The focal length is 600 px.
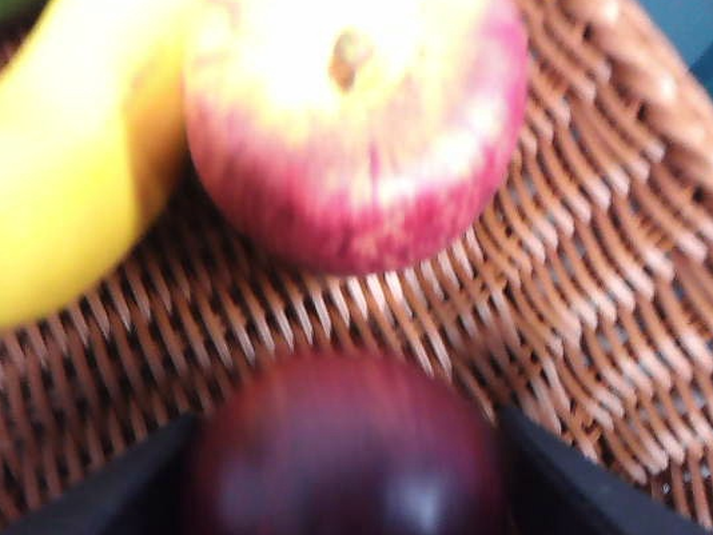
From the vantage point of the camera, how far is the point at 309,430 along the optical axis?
8.8 centimetres

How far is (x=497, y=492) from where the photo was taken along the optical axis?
0.09 m

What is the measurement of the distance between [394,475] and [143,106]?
8.9cm

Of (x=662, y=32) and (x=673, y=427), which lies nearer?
(x=673, y=427)

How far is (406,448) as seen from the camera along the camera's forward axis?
87mm

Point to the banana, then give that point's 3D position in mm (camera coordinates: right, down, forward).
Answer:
[48,187], at (-53, -14, 104)

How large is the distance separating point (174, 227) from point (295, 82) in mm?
71

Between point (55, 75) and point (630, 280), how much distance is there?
12.5cm

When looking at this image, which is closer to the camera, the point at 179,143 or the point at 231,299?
the point at 179,143

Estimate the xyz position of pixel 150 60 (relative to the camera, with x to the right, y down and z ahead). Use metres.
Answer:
(-0.043, -0.043, 0.127)

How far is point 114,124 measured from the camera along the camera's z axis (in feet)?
0.39

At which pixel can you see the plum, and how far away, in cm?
[347,482], 8.4 cm

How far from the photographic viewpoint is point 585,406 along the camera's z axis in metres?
0.15

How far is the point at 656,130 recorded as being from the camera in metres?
0.12

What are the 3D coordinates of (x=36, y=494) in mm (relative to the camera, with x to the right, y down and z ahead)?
(-73, 52, 137)

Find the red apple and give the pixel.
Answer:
(354, 108)

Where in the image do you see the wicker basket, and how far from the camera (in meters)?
(608, 267), 0.137 meters

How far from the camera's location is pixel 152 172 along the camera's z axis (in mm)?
129

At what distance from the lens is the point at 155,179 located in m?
0.13

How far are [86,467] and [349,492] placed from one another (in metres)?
0.09
